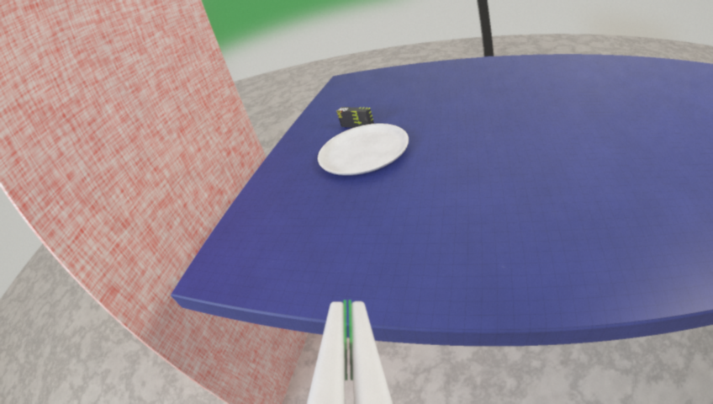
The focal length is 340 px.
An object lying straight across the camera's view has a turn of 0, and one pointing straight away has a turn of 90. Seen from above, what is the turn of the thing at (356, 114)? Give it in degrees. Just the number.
33

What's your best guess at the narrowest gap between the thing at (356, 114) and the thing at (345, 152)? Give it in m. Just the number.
0.004

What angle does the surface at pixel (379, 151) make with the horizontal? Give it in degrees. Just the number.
0

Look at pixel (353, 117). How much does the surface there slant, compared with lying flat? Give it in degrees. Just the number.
90

